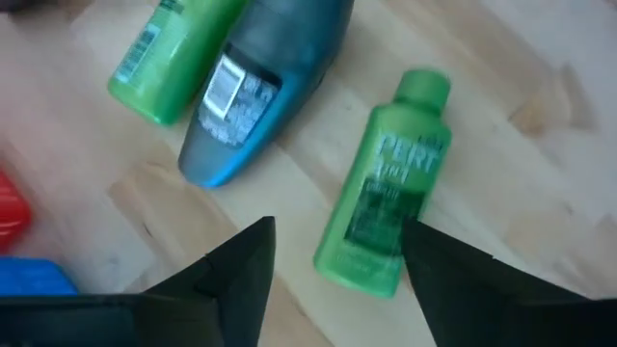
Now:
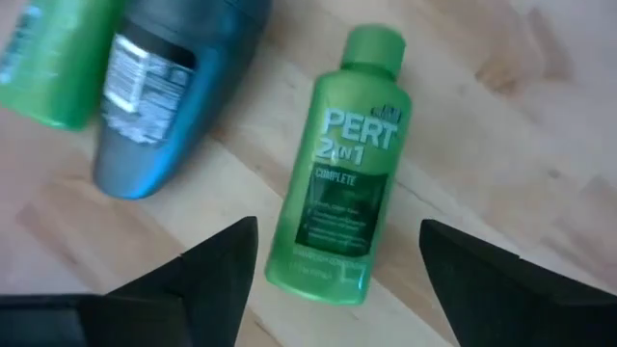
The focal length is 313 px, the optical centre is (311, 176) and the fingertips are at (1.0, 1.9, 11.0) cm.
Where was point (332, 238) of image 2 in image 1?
[374, 240]
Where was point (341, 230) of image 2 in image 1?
[382, 235]
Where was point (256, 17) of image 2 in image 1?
[330, 52]
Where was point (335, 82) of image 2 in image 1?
[391, 112]
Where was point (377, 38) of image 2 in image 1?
[428, 80]
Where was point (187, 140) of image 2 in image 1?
[259, 145]
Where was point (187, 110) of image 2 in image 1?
[265, 121]
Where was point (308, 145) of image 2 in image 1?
[361, 161]
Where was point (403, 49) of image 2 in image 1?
[448, 91]
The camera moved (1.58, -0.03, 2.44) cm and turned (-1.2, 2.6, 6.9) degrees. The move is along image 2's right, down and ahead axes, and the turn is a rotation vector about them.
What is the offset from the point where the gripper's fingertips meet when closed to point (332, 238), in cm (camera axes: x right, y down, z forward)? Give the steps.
Same point in image 1: (374, 240)
Lens distortion: small
Without the rotation = (374, 240) rotated by (1.2, -2.6, -6.9) degrees = (366, 226)
Shift in x = 366 − 332 = 34 px
Pixels from centre = 366 − 311 = 55 px
Depth = (focal length × move right − pixels from centre × move ahead) / shift = (313 × 1.58 − 55 × 2.44) / 34 = (494.54 − 134.2) / 34 = 360.34 / 34 = 10.6 cm
Right of the camera = (x − centre x) × depth / focal length = (332 − 311) × 10.6 / 313 = 0.7 cm
Down from the camera = (y − centre y) × depth / focal length = (238 − 176) × 10.6 / 313 = 2.1 cm
From the fingertips = (right, down, depth) − fingertips = (0.7, 2.1, 10.6) − (1.0, 1.9, 11.0) = (-0.3, 0.2, -0.4) cm
Between the fingers? yes
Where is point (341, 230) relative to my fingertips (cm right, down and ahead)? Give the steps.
Same point in image 1: (382, 235)
Lens distortion: small
Without the rotation = (382, 235) rotated by (1.2, -2.6, -6.9) degrees = (373, 220)
Shift in x = 373 − 341 = 32 px
Pixels from centre = 373 − 311 = 62 px
Depth = (focal length × move right − pixels from centre × move ahead) / shift = (313 × 1.58 − 62 × 2.44) / 32 = (494.54 − 151.28) / 32 = 343.26 / 32 = 10.7 cm
Right of the camera = (x − centre x) × depth / focal length = (341 − 311) × 10.7 / 313 = 1.0 cm
Down from the camera = (y − centre y) × depth / focal length = (230 − 176) × 10.7 / 313 = 1.8 cm
From the fingertips = (right, down, depth) − fingertips = (1.0, 1.8, 10.7) − (1.0, 1.9, 11.0) = (0.0, -0.1, -0.3) cm
Between the fingers? yes
